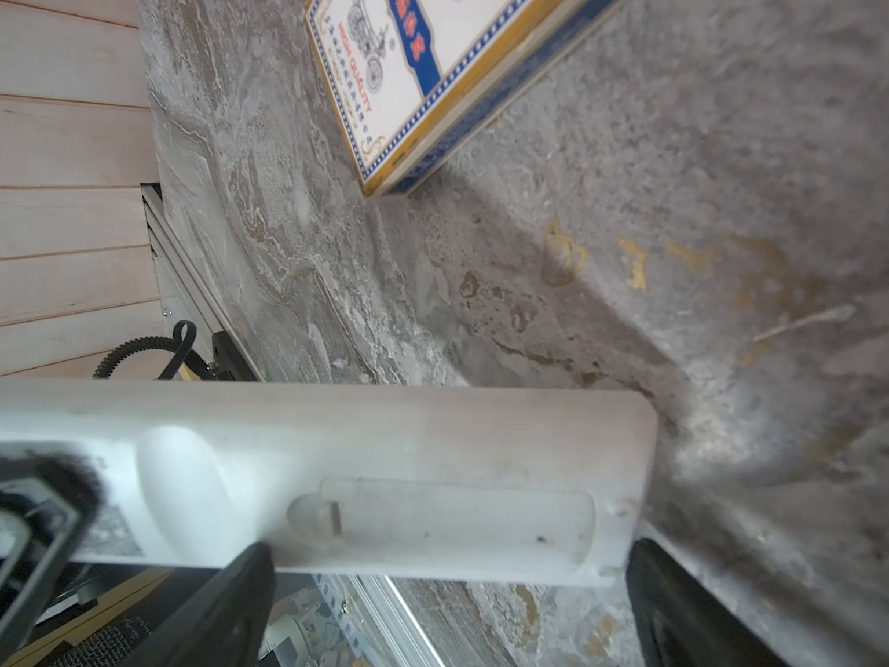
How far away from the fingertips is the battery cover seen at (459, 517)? 18 mm
